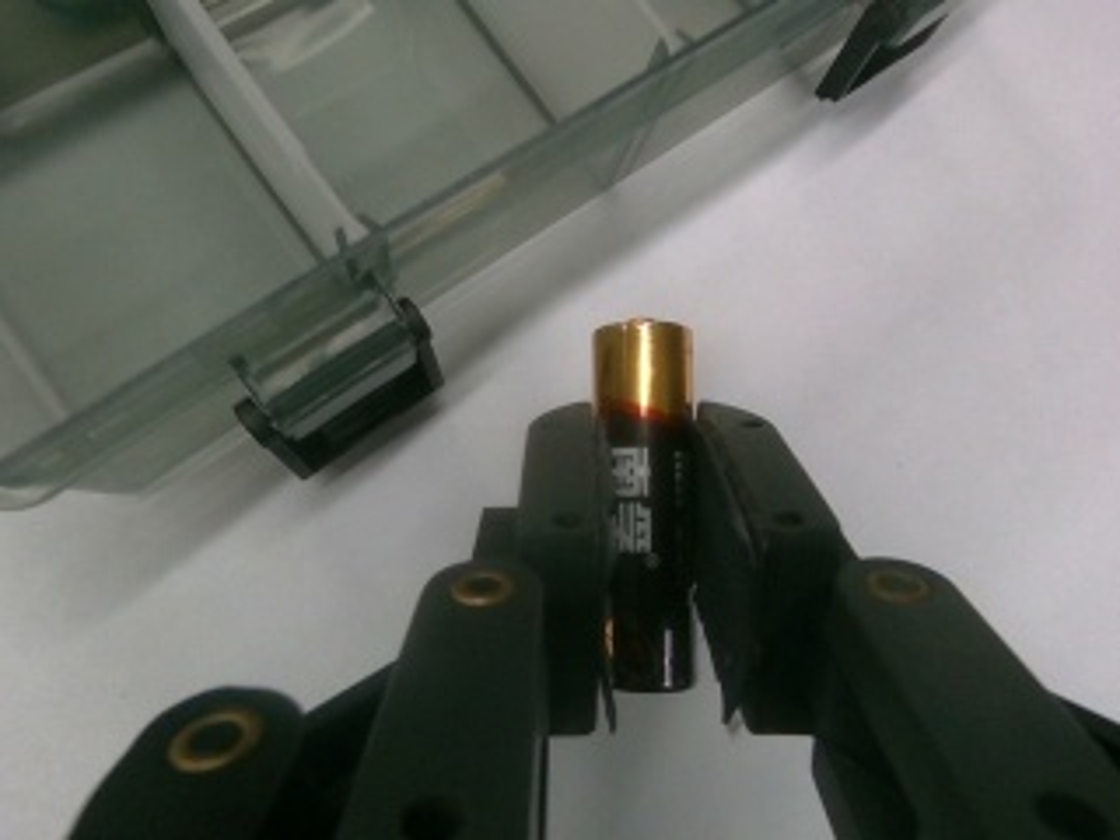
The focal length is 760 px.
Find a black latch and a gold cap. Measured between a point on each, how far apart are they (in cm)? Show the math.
Black latch: pixel (908, 33), depth ≈ 13.1 cm
Gold cap: pixel (638, 348), depth ≈ 9.4 cm
Difference in the image plane ≈ 7.7 cm
Depth difference = 13.1 - 9.4 = 3.7 cm
Distance = sqrt(difference in the image plane^2 + depth difference^2) = sqrt(7.7^2 + 3.7^2) = 8.5 cm
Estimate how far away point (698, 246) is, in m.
0.141
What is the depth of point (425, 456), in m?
0.126
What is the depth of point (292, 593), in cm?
11.9
